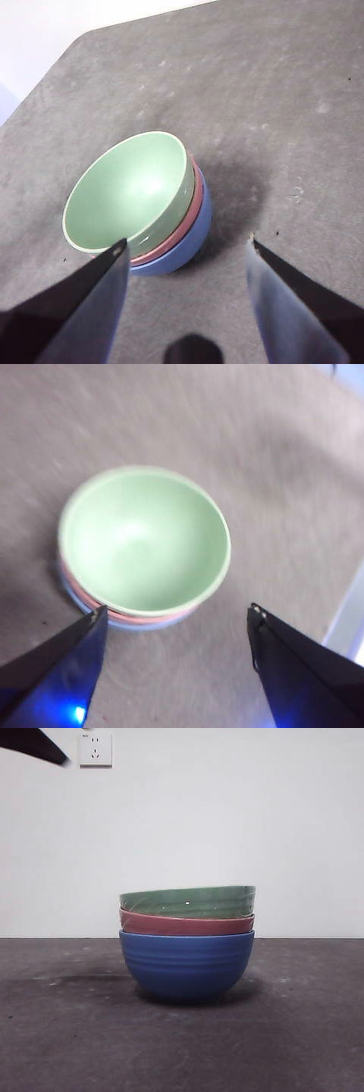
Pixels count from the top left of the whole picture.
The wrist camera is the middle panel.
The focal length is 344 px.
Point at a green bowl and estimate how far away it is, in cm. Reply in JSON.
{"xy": [144, 539], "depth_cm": 39.6}
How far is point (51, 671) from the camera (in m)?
0.071
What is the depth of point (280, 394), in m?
0.693
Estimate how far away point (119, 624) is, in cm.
34.2
